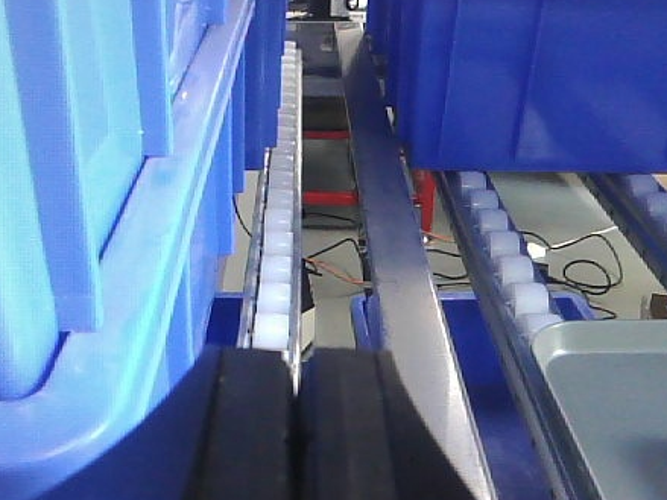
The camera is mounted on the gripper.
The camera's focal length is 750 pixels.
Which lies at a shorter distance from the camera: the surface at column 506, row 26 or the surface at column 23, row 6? the surface at column 23, row 6
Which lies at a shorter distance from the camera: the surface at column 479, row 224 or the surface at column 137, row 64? the surface at column 137, row 64
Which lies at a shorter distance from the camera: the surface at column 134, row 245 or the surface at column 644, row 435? the surface at column 134, row 245
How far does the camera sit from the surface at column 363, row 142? 717 mm
